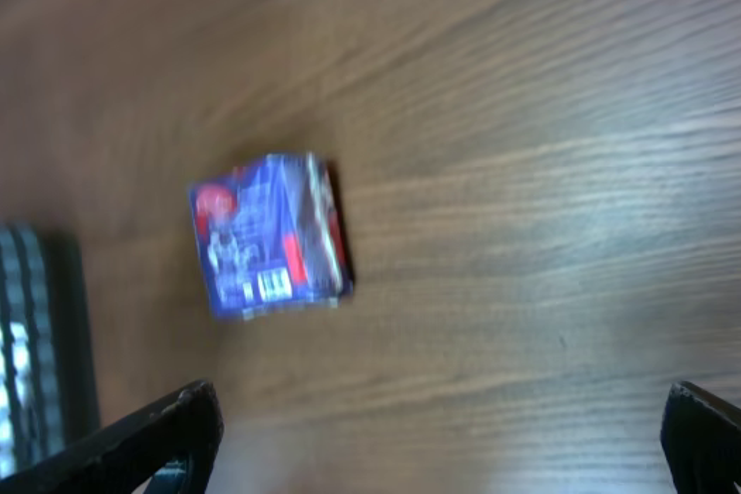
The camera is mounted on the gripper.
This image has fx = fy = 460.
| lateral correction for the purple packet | left |
